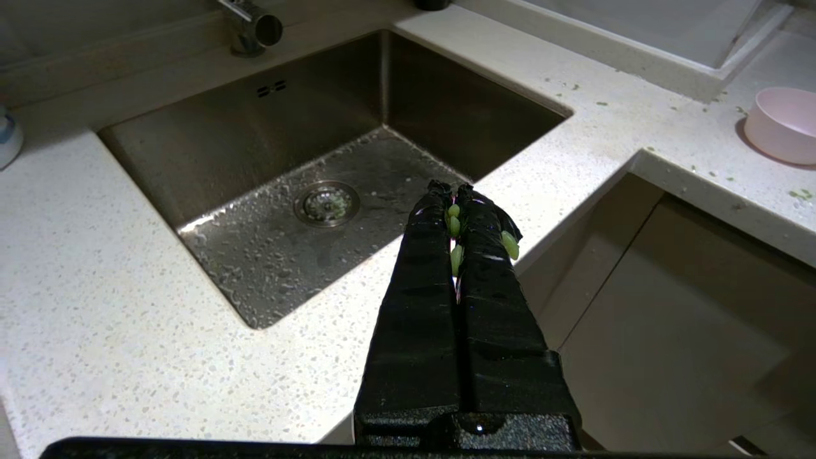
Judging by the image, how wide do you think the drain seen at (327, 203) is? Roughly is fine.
11 cm
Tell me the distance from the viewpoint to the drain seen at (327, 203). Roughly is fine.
73 cm
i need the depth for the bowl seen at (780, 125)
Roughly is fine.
49 cm
